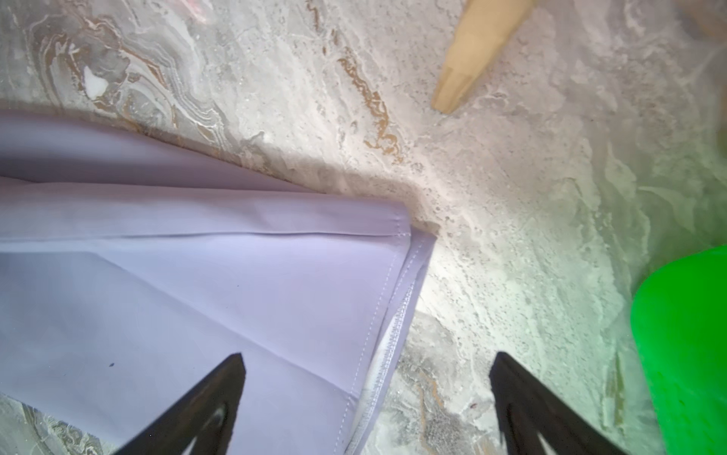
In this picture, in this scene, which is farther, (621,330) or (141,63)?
(141,63)

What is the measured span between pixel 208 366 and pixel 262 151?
0.511ft

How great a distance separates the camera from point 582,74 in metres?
0.144

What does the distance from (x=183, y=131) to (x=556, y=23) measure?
0.243 m

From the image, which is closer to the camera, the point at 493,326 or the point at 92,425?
the point at 493,326

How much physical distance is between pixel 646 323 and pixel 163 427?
208 mm

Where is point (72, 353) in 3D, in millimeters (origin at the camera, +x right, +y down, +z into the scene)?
(-233, 97, 204)

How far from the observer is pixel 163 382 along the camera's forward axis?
20.0cm

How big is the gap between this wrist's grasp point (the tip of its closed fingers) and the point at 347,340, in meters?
0.091

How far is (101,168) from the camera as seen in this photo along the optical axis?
0.600 ft

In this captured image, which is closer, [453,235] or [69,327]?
[453,235]

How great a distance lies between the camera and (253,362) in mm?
191

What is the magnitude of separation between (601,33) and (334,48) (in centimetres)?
15.1

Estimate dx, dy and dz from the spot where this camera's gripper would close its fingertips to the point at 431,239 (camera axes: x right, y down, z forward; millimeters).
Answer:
(43, -41, 66)

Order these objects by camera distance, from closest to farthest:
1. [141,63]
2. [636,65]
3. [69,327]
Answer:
[636,65], [141,63], [69,327]

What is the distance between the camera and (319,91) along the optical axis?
165mm

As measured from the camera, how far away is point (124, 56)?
180mm

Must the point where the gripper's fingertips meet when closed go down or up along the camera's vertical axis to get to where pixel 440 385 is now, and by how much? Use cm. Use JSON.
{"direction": "down", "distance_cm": 5.6}

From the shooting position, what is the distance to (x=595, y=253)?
6.12 inches

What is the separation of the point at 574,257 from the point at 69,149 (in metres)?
0.350

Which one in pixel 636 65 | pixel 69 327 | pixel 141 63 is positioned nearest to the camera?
pixel 636 65

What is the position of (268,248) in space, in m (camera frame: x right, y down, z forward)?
(-0.064, 0.016, 0.171)

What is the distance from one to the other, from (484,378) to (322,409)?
120mm

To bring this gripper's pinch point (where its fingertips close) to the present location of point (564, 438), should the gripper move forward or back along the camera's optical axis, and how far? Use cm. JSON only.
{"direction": "back", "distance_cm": 3.3}

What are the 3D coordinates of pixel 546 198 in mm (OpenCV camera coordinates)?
(112, -14, 155)

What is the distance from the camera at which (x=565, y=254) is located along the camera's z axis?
0.158 metres

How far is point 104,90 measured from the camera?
185 mm
